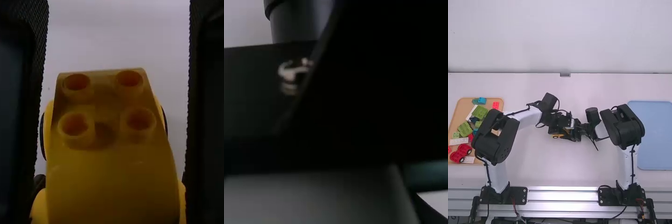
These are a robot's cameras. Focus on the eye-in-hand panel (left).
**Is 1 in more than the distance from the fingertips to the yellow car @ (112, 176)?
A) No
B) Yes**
A

